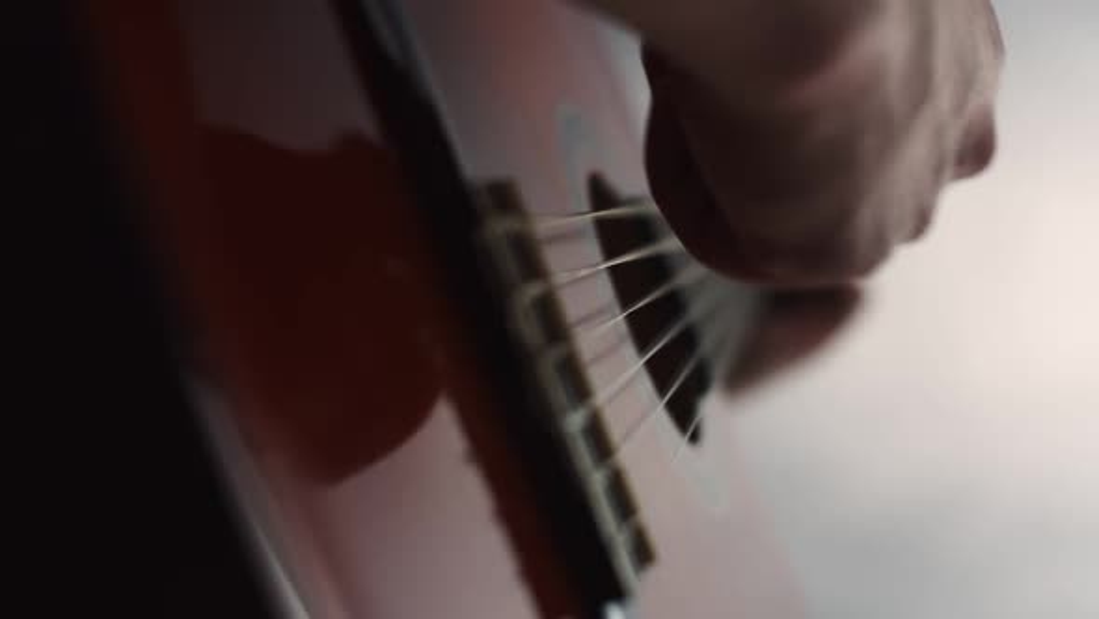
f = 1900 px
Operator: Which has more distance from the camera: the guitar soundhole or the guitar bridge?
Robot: The guitar soundhole
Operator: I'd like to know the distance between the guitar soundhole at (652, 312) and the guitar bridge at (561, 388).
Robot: 0.131 meters
